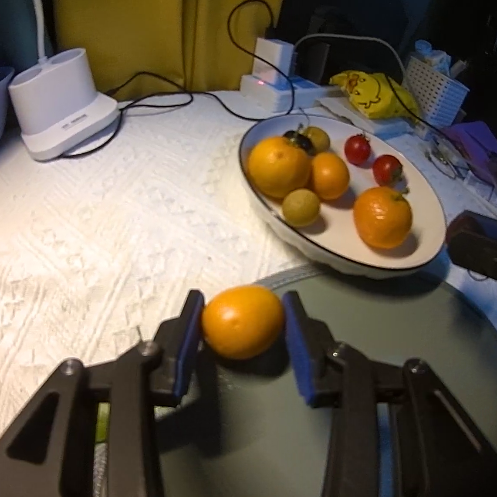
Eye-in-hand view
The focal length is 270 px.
Can you estimate how far the small orange near [241, 328] is from the dark round plate near [414, 325]? Give it in mm. Just the number.
122
Planning a pinch grasp: is the small orange narrower than the 58 millimetres finger gap? Return a boolean.
true
Work out how far the small orange is from the camera's viewpoint. Give it in mm. Just the number.
98
